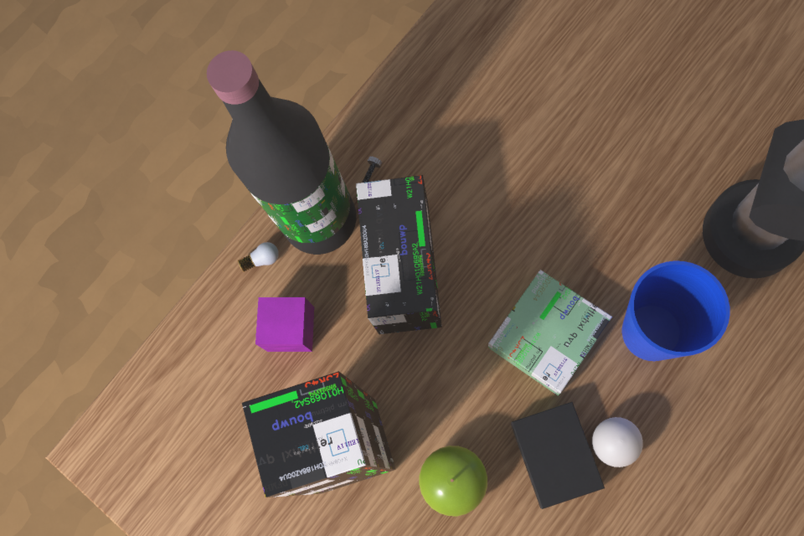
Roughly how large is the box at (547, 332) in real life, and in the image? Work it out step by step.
Physical size ~ 8.6 cm
Edge pixels: (522, 370), (575, 293)
Size in pixels = sqrt((575 - 522)**2 + (370 - 293)**2) = 93 px
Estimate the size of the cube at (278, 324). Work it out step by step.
Physical size ~ 5.2 cm
Edge pixels: (256, 324), (312, 324)
Size in pixels = 312 - 256 = 56 px
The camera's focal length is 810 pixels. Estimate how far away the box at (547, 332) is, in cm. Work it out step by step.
Depth = focal length * physical size / size in pixels = 810 * 8.6 / 93 = 74.9 cm
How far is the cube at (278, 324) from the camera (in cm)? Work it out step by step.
Depth = focal length * physical size / size in pixels = 810 * 5.2 / 56 = 75.2 cm
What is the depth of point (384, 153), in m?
0.822
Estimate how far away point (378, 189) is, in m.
0.726
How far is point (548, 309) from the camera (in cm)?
73.7
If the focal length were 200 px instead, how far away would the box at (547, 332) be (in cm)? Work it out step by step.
Depth = focal length * physical size / size in pixels = 200 * 8.6 / 93 = 18.5 cm
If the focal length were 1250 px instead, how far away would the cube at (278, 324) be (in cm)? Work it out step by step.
Depth = focal length * physical size / size in pixels = 1250 * 5.2 / 56 = 116.1 cm
